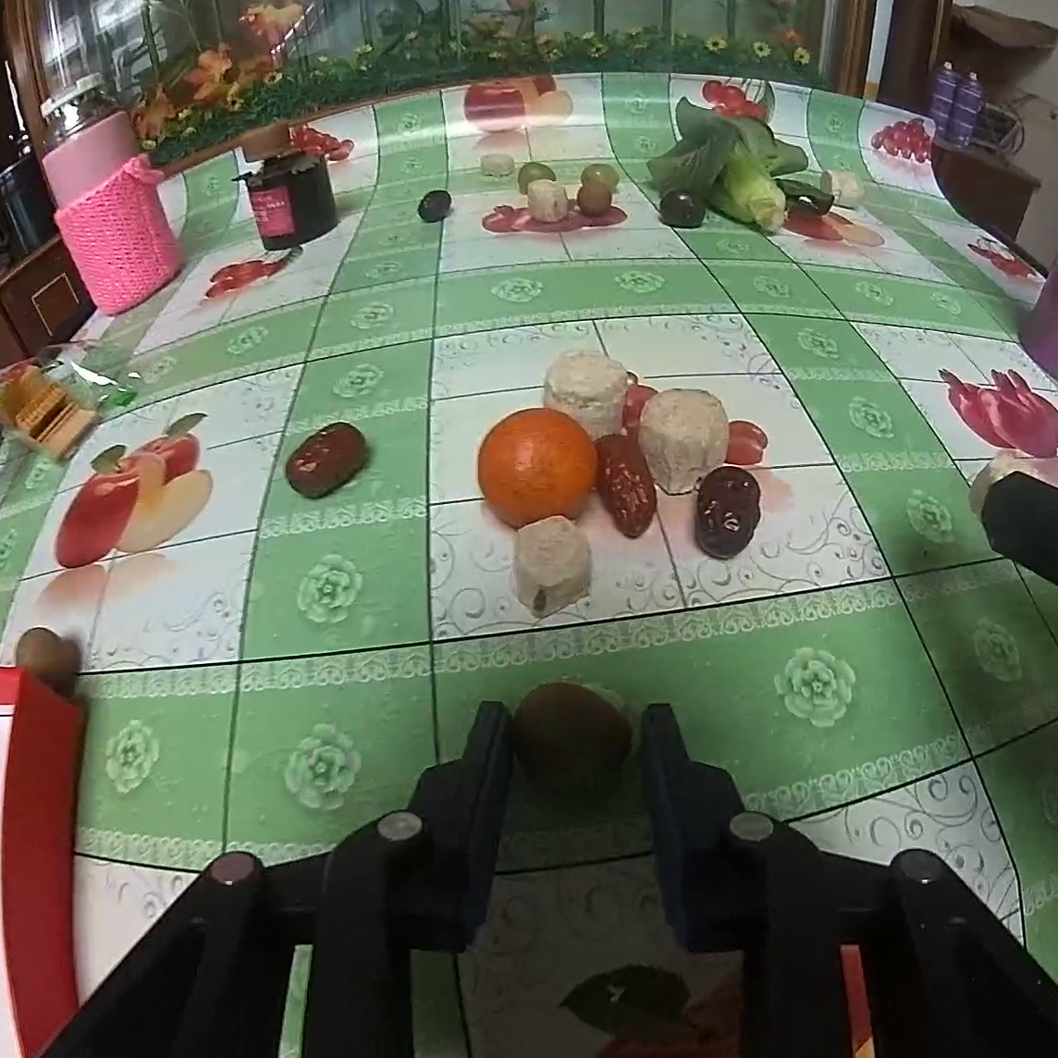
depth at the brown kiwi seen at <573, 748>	11 cm
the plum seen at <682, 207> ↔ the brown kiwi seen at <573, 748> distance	30 cm
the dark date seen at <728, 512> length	3 cm
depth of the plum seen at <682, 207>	28 cm
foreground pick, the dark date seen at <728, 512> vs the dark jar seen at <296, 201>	The dark date
